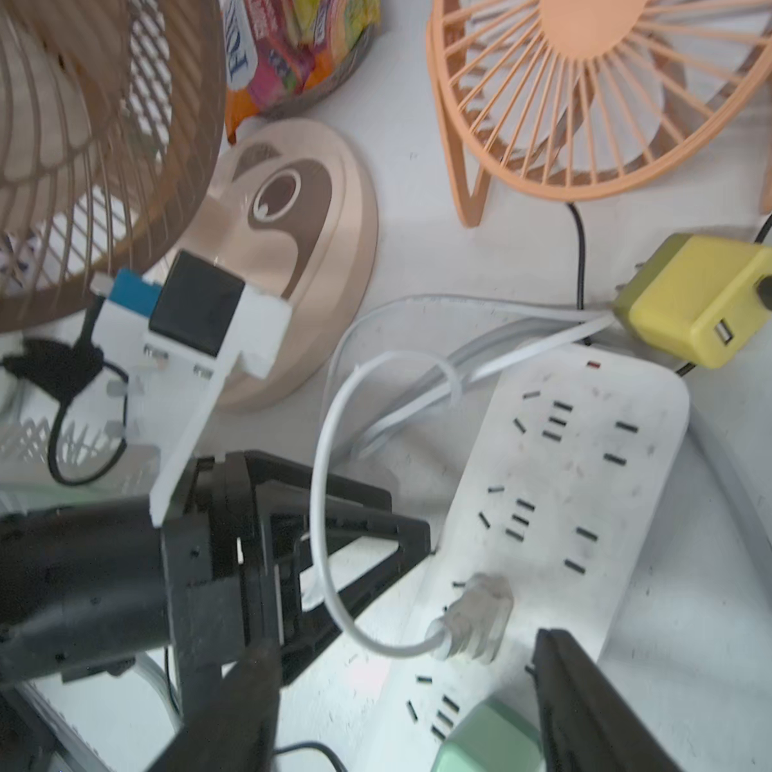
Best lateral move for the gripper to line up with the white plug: right.
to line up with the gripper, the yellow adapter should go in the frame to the left.
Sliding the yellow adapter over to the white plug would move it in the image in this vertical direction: down.
